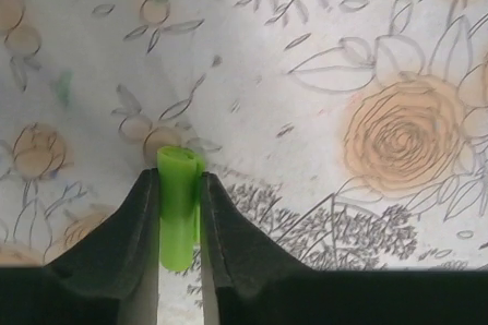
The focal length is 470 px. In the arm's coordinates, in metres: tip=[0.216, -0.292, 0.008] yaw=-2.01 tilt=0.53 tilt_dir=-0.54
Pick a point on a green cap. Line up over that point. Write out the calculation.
Green cap: pixel (179, 161)
Going straight down, the gripper lands at: (182, 177)
Gap right in the picture ≈ -0.002 m
Gap up in the picture ≈ 0.008 m
Picture right, in the arm's axes = (cos(yaw), sin(yaw)) = (cos(-2.01), sin(-2.01)) = (-0.425, -0.905)
Picture up, in the arm's axes = (-sin(yaw), cos(yaw)) = (0.905, -0.425)
Move = gap right × picture right + gap up × picture up = -0.002 × (-0.425, -0.905) + 0.008 × (0.905, -0.425) = (0.008, -0.002) m
Goal = tip + move = (0.216, -0.292) + (0.008, -0.002) = (0.224, -0.294) m
Length of the move = √(0.008² + (-0.002)²) = 0.008 m
Lined up already (within 0.02 m)? 0.008 < 0.02, so yes
